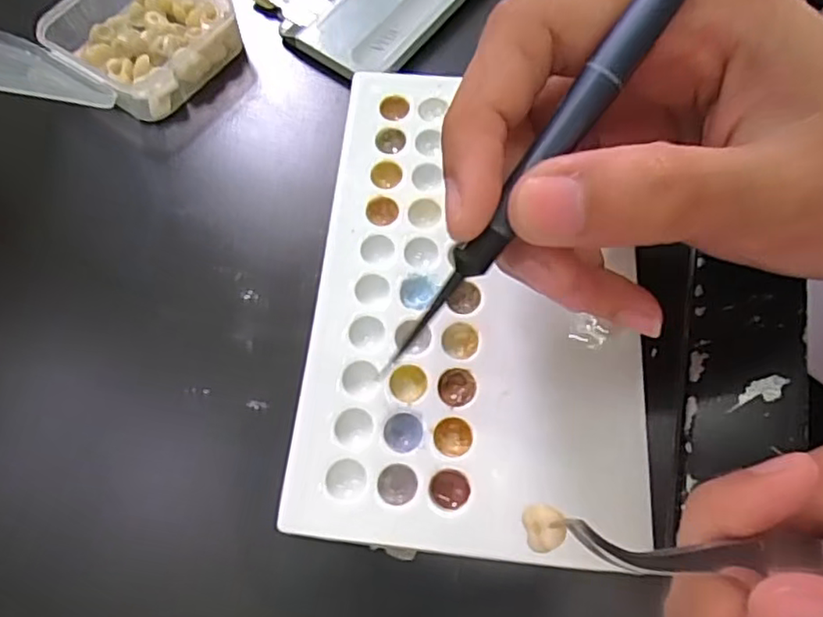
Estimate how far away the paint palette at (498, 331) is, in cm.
18.3
